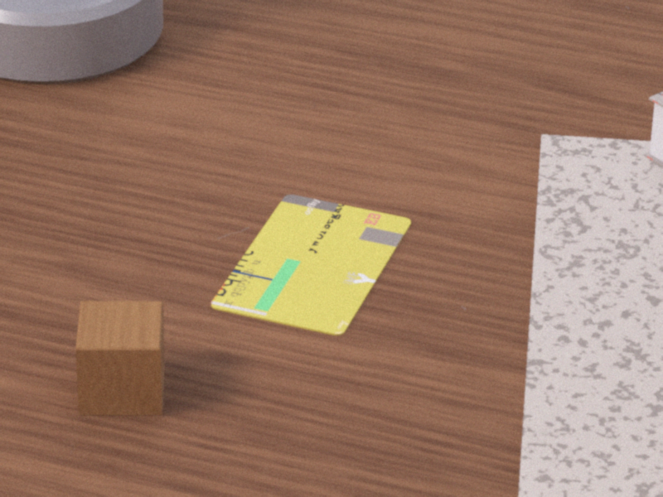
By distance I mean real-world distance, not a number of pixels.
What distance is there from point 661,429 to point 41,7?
0.350 m

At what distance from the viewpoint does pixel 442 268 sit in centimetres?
107.1

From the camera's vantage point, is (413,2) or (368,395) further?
(413,2)

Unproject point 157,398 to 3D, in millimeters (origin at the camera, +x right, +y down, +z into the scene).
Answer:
(-63, 54, 984)

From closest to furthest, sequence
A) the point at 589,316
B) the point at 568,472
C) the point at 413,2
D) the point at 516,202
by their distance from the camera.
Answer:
the point at 568,472
the point at 589,316
the point at 516,202
the point at 413,2

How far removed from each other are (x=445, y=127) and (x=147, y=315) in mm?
219

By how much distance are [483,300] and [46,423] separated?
18.0 cm

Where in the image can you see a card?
(312, 264)

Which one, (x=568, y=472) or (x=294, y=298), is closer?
(x=568, y=472)

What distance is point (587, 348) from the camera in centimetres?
102.4

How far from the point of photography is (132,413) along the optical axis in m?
0.988

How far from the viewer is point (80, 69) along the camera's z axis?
1180 mm

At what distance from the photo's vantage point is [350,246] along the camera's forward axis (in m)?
1.082

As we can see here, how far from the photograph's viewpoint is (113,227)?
3.583 ft

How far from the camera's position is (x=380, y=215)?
1.101m

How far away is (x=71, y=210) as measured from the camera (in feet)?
3.615

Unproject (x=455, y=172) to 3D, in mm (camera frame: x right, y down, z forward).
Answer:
(51, -31, 1131)

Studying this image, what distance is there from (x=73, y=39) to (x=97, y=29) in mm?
11
